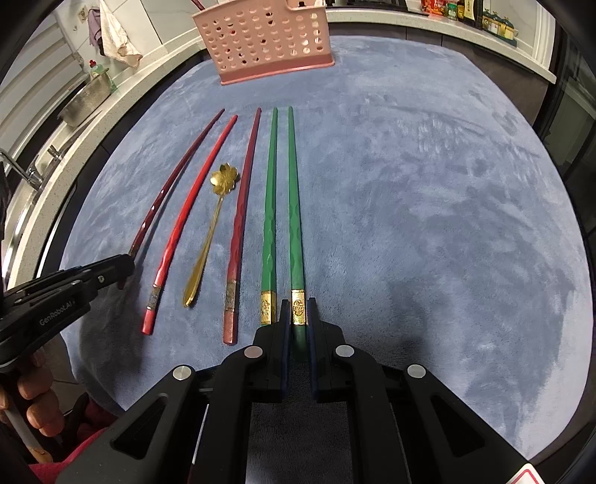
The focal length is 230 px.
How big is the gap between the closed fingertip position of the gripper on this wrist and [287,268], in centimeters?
3.0

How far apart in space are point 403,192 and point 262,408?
167 millimetres

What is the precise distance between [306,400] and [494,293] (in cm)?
13.2

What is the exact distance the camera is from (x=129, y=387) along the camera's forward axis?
0.125 m

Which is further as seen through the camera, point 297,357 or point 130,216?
point 130,216

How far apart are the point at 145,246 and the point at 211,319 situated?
0.104 metres

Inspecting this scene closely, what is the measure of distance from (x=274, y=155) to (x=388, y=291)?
14.2 centimetres

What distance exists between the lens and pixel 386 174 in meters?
0.158

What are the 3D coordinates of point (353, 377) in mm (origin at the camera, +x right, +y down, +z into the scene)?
(17, 41, 65)

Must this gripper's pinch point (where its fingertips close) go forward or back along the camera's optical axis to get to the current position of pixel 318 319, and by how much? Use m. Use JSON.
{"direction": "back", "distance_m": 0.028}

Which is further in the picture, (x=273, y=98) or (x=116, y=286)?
(x=273, y=98)

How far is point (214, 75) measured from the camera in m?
0.334

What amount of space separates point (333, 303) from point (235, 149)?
0.169m

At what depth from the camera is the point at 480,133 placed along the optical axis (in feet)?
0.529

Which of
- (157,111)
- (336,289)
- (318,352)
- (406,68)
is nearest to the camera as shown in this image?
(318,352)

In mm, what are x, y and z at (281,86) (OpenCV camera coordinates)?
(-23, -214, 247)

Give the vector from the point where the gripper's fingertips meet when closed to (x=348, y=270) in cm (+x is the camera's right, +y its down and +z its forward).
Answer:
(2.8, -2.4, 0.5)

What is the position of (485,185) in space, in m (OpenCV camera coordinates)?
(0.152, -0.053, 0.137)

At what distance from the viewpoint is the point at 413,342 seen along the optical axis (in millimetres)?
109

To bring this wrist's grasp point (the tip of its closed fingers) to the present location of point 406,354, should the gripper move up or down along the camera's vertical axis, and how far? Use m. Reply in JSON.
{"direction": "down", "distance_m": 0.020}

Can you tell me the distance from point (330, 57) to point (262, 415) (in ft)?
1.341

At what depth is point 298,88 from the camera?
236 millimetres

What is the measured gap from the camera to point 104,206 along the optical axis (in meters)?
0.228

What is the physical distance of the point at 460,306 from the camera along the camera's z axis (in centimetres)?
11.0

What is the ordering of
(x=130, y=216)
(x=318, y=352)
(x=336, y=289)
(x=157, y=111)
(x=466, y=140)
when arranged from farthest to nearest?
(x=157, y=111)
(x=130, y=216)
(x=466, y=140)
(x=336, y=289)
(x=318, y=352)

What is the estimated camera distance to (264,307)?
131 mm

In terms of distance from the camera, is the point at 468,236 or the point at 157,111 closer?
the point at 468,236
